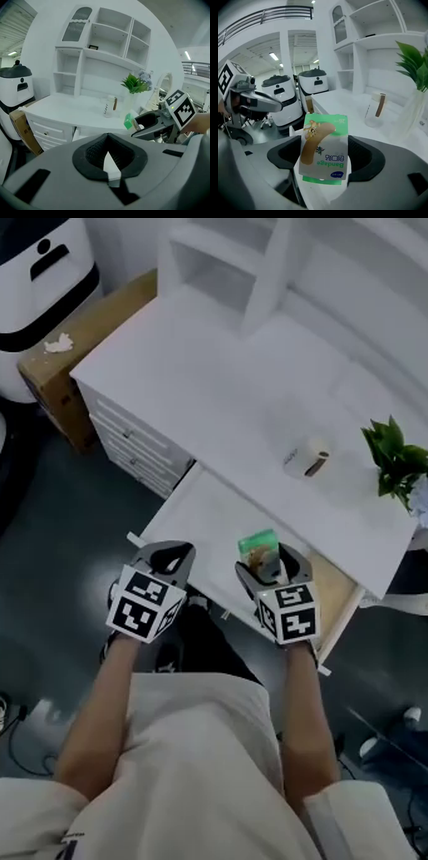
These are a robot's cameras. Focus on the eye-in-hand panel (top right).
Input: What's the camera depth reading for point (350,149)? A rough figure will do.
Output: 8 centimetres
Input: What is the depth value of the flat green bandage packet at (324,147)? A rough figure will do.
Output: 9 centimetres
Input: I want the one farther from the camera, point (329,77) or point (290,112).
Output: point (329,77)
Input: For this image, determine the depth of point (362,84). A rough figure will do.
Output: 58 centimetres
